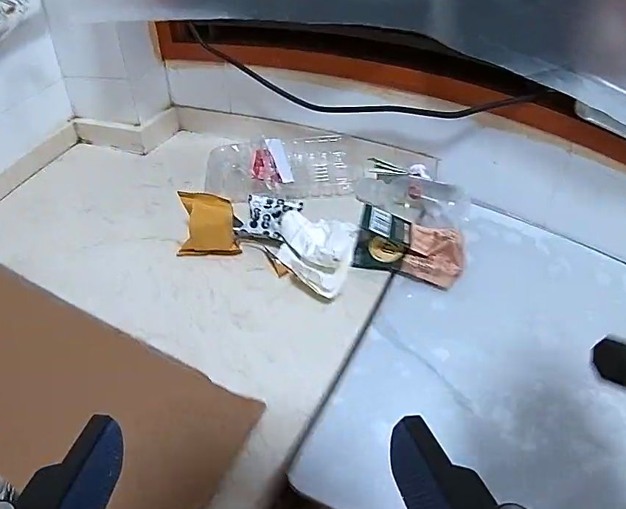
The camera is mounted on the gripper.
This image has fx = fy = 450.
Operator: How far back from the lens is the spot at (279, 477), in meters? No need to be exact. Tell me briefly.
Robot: The range from the camera to the spot at (279, 477) is 0.29 m.
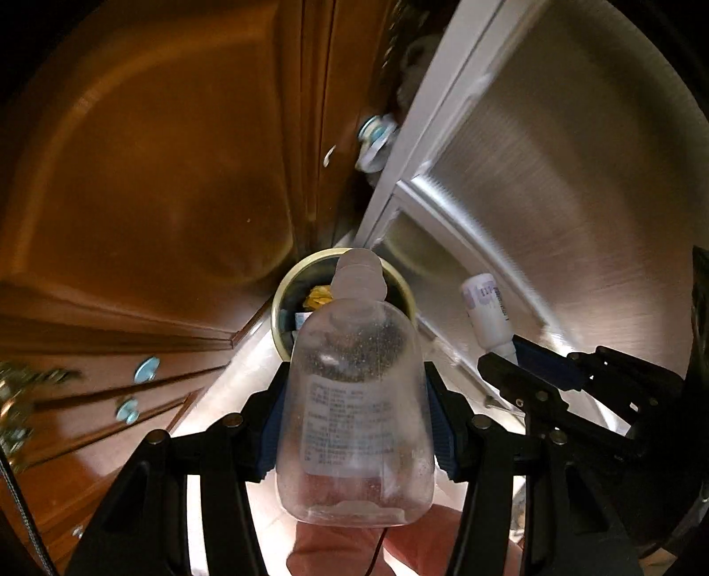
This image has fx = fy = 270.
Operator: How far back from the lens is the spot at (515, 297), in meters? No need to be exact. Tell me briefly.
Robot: The range from the camera to the spot at (515, 297) is 0.28 m.
